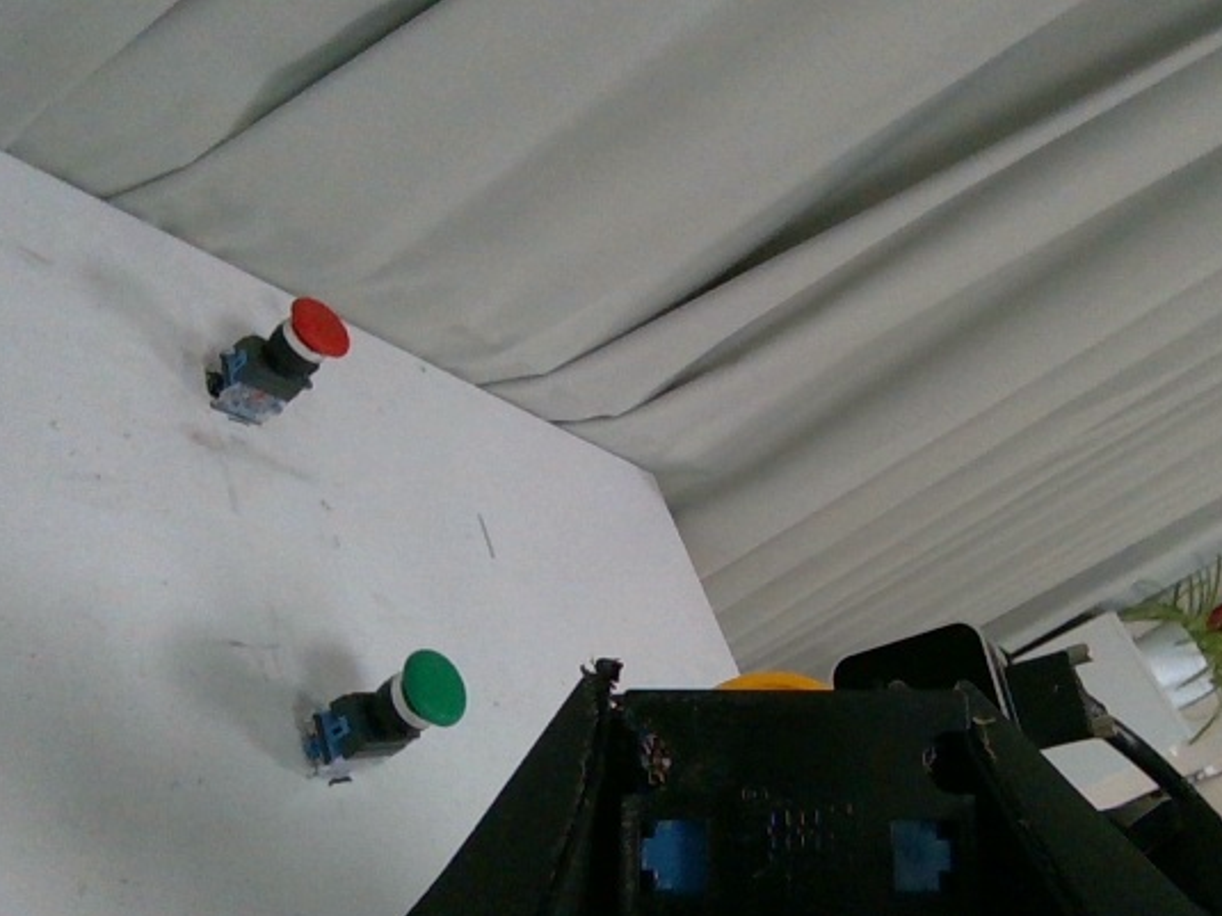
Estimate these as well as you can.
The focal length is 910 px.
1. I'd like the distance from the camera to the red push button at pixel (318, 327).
~493 mm.
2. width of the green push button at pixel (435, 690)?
~36 mm.
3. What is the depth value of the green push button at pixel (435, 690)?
~420 mm.
